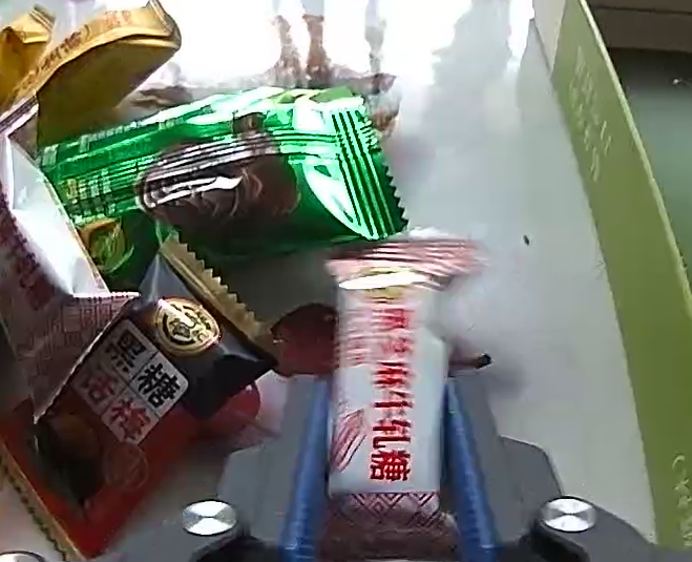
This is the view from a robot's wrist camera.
The distance between the lens and the green box located at (602, 184) is 14.5 cm.
From where the picture was taken, the white nougat bar located at (388, 403) is about 11.3 cm away.
When the dark brown-sugar packet located at (140, 381) and the spot at pixel (613, 548) are compared by distance to the camera, the closer is the spot at pixel (613, 548).
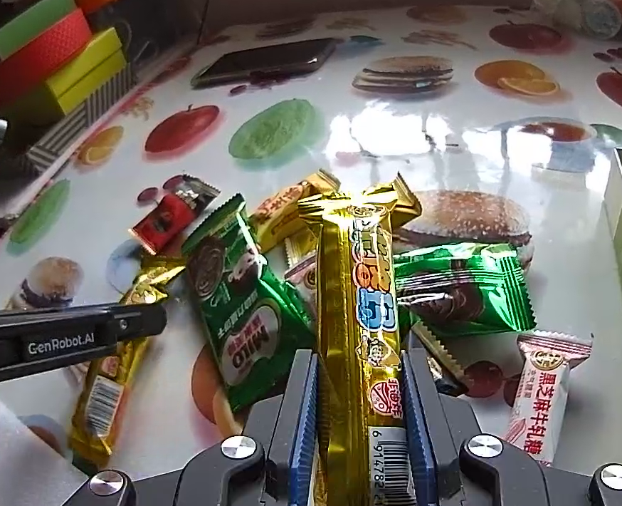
The distance between the lens and the loose wrapped snacks located at (250, 306) is 21.6 cm.
From where the picture was taken, the spot at pixel (5, 428) is about 22.3 cm away.
When the fruit-printed table located at (428, 135) and the long gold foil snack bar located at (366, 384) are compared by distance to the camera, the closer is the long gold foil snack bar.
